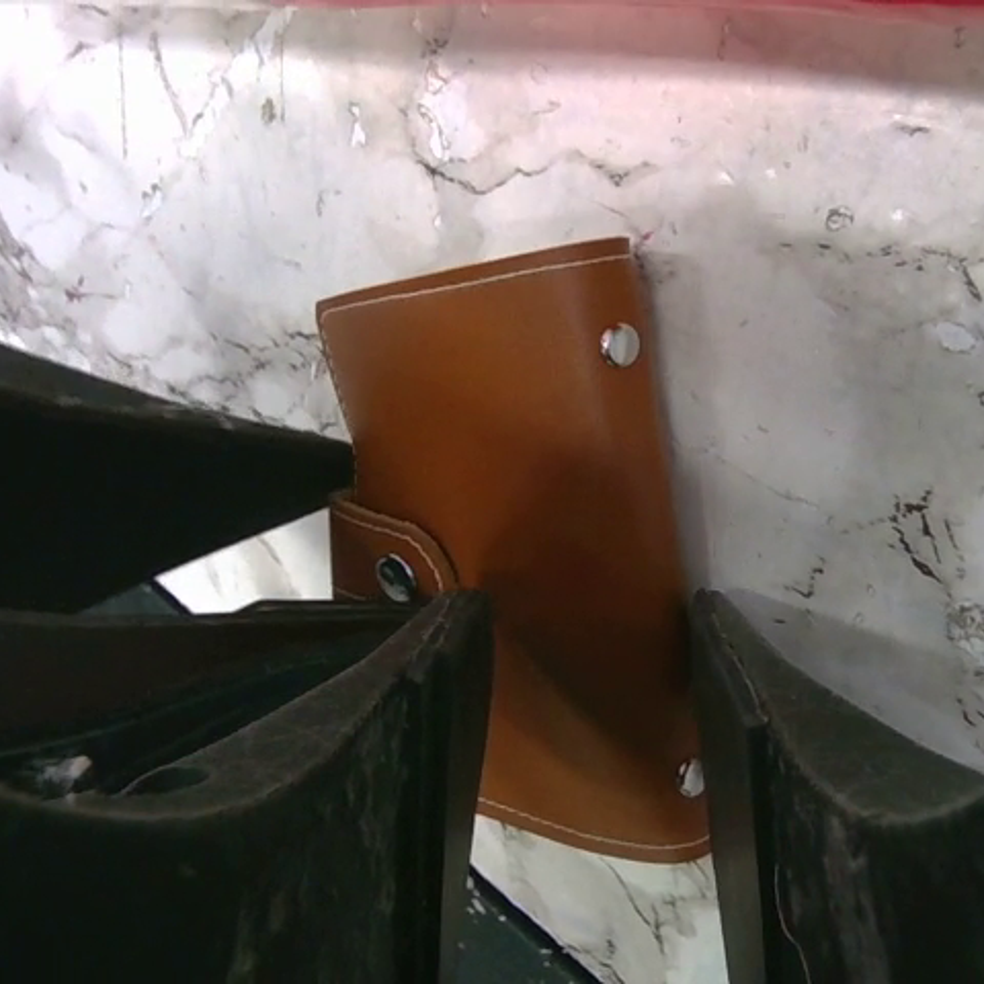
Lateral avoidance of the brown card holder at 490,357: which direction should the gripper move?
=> right
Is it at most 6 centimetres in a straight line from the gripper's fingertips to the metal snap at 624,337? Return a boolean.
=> True
